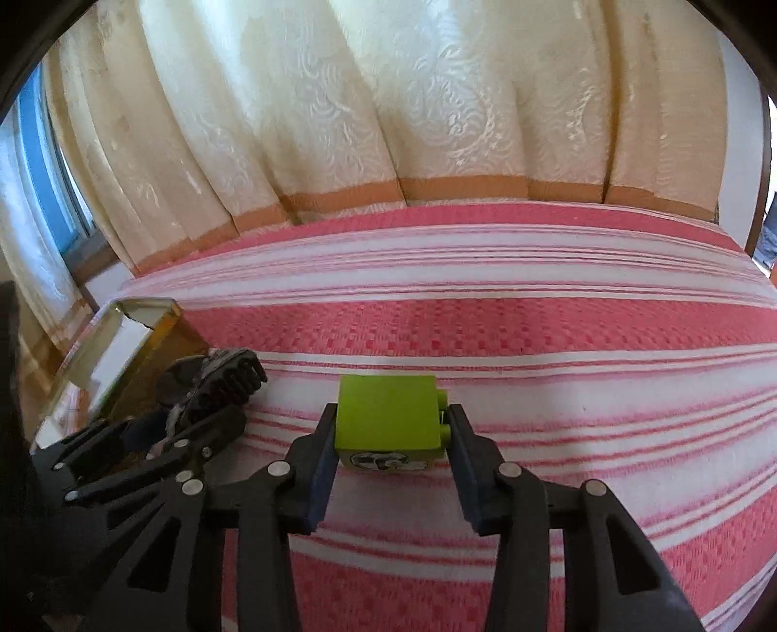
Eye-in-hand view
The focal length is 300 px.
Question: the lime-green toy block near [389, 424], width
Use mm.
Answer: 39 millimetres

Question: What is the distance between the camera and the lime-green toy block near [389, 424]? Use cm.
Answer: 10.3 centimetres

